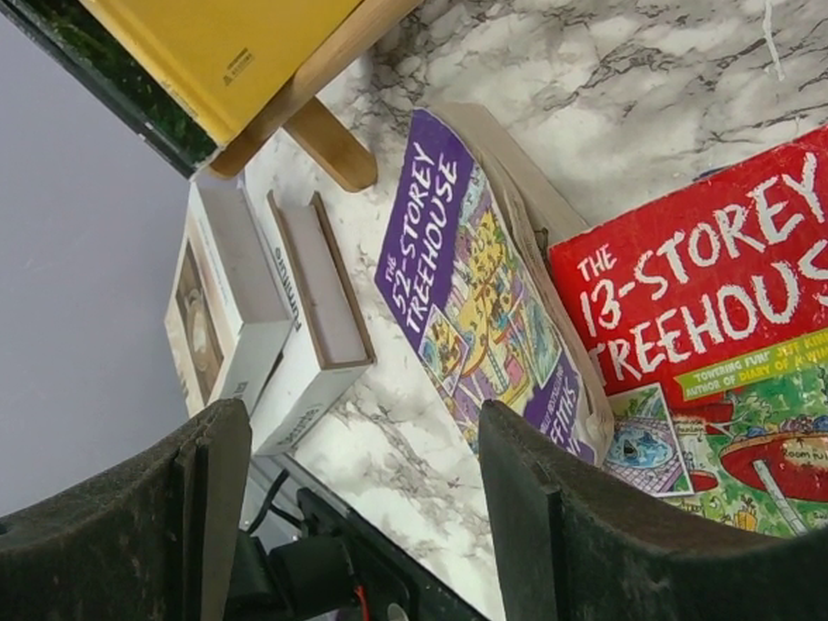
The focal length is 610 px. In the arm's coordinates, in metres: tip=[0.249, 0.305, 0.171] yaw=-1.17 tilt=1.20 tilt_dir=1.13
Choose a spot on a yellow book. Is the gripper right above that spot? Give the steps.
Yellow book: at (220, 47)
Spot straight below the gripper: (660, 371)
Error right in the image ≈ -0.179 m
Error up in the image ≈ 0.144 m
Image right, in the arm's axes = (cos(yaw), sin(yaw)) = (cos(-1.17), sin(-1.17)) = (0.390, -0.921)
Image up, in the arm's axes = (-sin(yaw), cos(yaw)) = (0.921, 0.390)
Move = error right × image right + error up × image up = -0.179 × (0.390, -0.921) + 0.144 × (0.921, 0.390) = (0.063, 0.221) m
Target = tip + move = (0.249, 0.305) + (0.063, 0.221) = (0.312, 0.526) m
Length of the move = √(0.063² + 0.221²) = 0.230 m
Lined up (within 0.02 m)? 0.230 ≥ 0.02, so no
